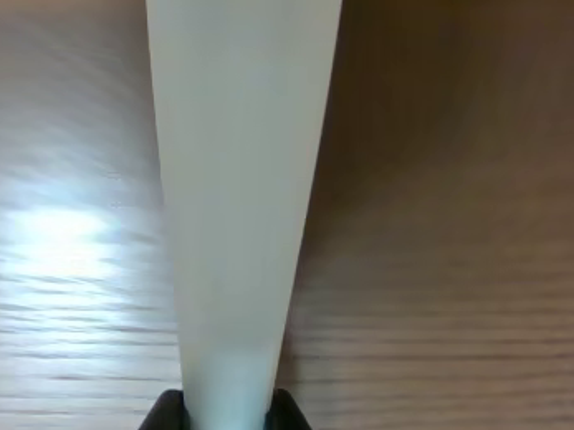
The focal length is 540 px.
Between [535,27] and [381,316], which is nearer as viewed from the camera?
[535,27]

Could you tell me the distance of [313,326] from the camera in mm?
119

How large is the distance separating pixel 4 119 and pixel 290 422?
7.4 centimetres

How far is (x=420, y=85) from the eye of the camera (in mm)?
100

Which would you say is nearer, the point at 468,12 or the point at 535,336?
the point at 468,12

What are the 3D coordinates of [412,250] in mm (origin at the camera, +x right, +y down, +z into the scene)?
(25, 7, 113)

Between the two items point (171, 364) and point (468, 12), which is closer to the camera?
point (468, 12)

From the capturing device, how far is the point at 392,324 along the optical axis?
120mm

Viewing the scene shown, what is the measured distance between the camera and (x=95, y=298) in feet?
0.367

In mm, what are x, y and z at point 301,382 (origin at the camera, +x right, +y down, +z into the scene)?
(3, 39, 125)

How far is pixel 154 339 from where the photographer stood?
0.117 metres

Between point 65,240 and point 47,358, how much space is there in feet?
0.103

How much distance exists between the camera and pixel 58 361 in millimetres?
118

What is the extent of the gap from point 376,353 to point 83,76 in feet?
0.278

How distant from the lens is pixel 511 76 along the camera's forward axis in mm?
101

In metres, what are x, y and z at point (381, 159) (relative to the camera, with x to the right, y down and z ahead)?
(0.017, -0.010, 0.105)

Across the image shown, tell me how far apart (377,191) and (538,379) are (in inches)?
2.46

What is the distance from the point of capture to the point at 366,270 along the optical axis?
114 mm

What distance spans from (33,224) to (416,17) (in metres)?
0.082

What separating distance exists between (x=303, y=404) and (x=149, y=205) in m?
0.061

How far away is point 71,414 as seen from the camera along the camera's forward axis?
0.408 feet
